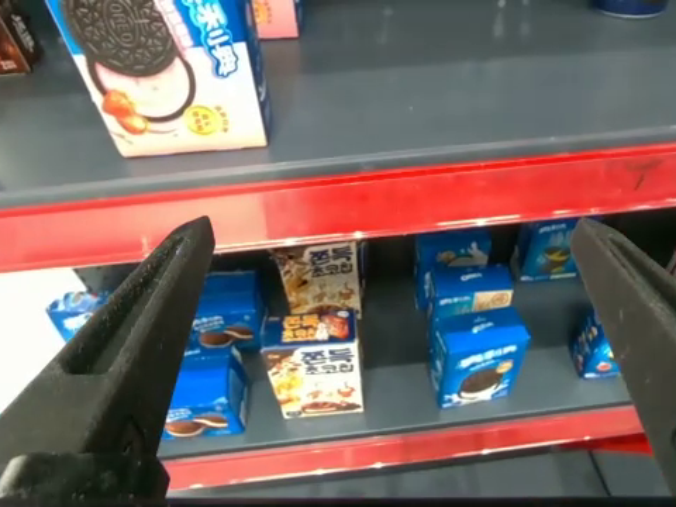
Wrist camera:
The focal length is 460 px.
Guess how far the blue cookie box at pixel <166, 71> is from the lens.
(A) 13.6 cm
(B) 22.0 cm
(B)
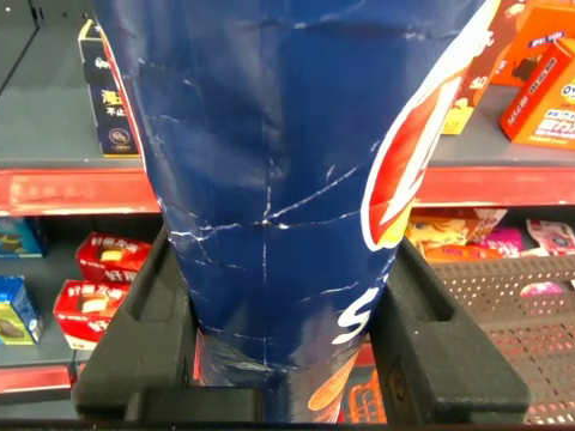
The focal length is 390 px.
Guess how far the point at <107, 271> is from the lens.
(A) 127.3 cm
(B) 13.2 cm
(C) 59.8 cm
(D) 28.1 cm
(C)
